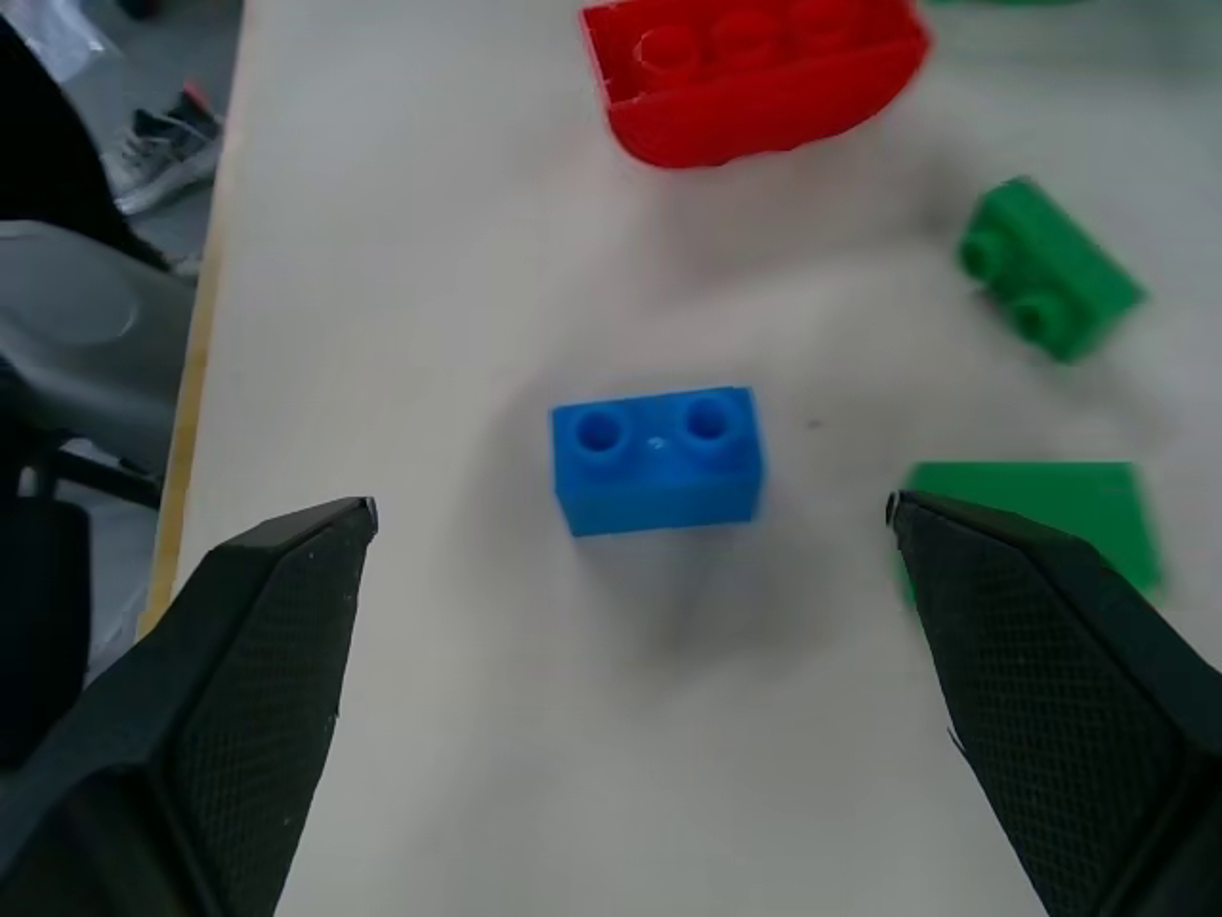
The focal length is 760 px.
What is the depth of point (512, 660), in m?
0.121
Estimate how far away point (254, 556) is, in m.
0.072
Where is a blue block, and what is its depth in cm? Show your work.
Position in the image: (657, 461)
Edge pixels: (555, 471), (760, 452)
Span in pixels = sqrt((760 - 555)^2 + (471 - 452)^2) = 206 px
True span: about 3.0 cm
Depth = focal length * true span / span in pixels = 760 * 3.0 / 206 = 11.1 cm
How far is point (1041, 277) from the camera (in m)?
0.129
